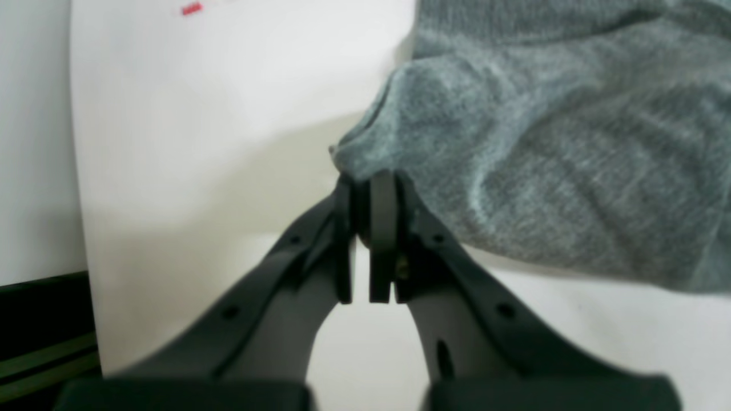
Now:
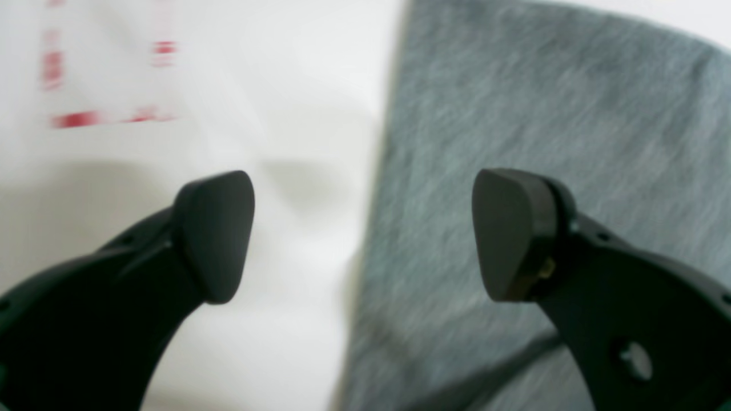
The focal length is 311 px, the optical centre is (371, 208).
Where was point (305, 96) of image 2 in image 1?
out of view
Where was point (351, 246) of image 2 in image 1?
[393, 54]
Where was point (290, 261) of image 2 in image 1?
[345, 78]
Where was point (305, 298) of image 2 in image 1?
[358, 106]
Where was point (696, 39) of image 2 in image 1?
out of view
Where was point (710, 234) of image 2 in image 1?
out of view
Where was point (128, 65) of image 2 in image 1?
out of view
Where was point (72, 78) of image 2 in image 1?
out of view
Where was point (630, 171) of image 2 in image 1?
out of view
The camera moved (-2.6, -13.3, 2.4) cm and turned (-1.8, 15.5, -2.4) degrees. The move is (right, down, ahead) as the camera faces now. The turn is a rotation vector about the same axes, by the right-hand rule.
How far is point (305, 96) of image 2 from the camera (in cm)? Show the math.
Match in image 1: out of view, so can't triangulate
Depth ~ 18.1 cm
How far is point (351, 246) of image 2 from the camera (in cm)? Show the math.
Match in image 1: (393, 54)
Lens distortion: small
Without the rotation = (393, 54) rotated by (1.8, -15.5, 2.4) degrees = (315, 38)
Parallax in y = 38 - 246 = -208 px
Pixels from centre = 38 - 208 = -170 px
Depth = (focal length * move down - pixels from centre * move ahead) / parallax = (311 * (-13.3) - (-170) * 2.4) / (-208) = (-4136.3 - (-408)) / (-208) = -3728.3 / (-208) = 17.9 cm
